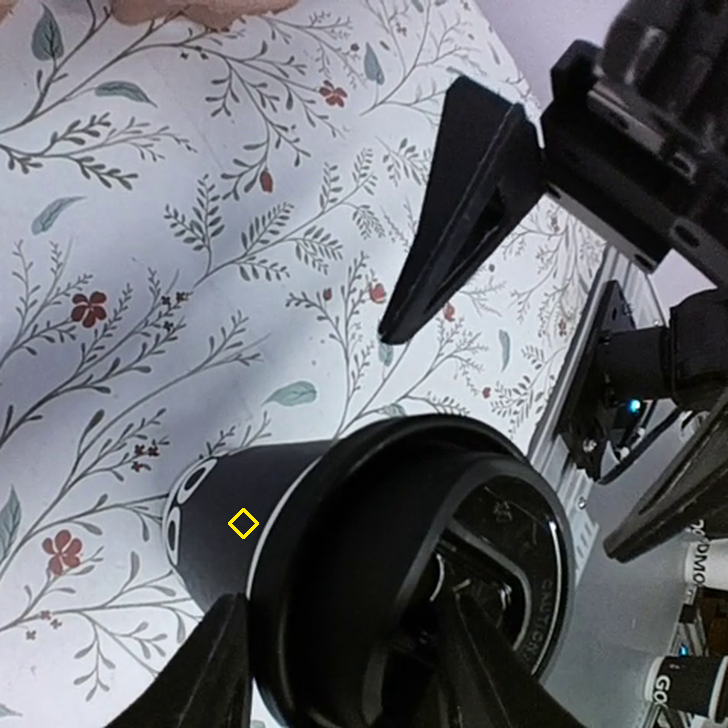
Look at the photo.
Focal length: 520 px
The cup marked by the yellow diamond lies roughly 0.04 m from the fingertips.
